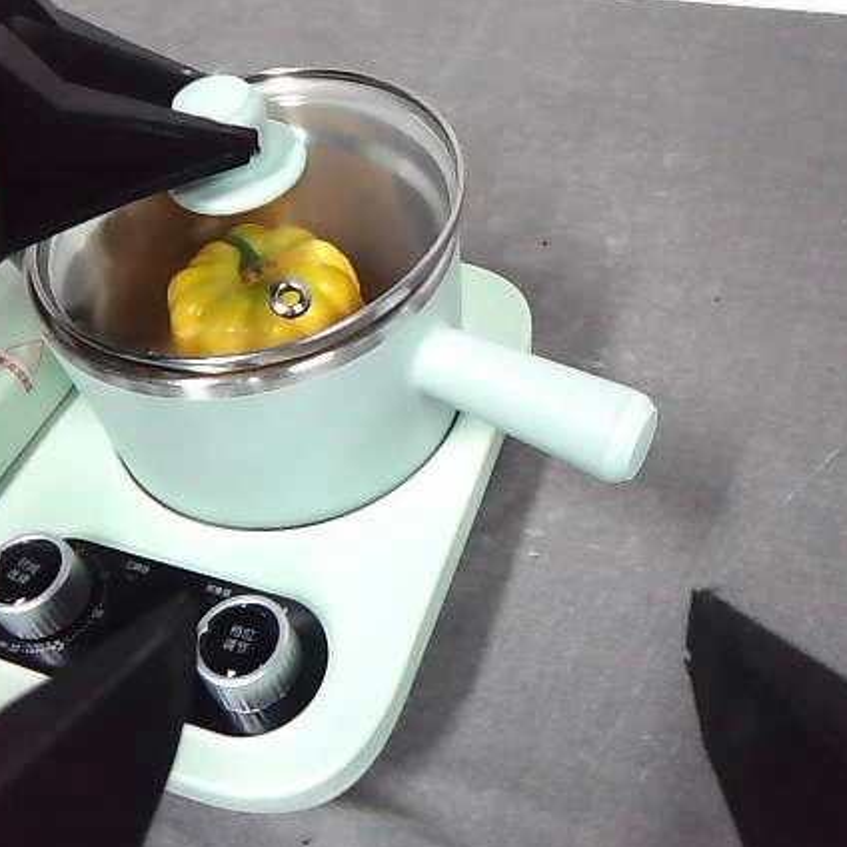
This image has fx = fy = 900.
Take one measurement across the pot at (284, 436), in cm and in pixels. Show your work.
Real size ≈ 14.6 cm
Edge pixels: (148, 490), (458, 264)
Size in the image = √((458 − 148)² + (490 − 264)²) = 384 px
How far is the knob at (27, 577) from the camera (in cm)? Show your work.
Real size ≈ 3.6 cm
Edge pixels: (2, 548), (69, 624)
Size in the image = √((69 − 2)² + (624 − 548)²) = 101 px
Distance from the camera = focal length × real size / size in the image = 900 × 3.6 / 101 = 32.1 cm
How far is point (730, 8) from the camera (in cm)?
67.5
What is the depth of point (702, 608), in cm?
11.7
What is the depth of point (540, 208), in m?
0.544
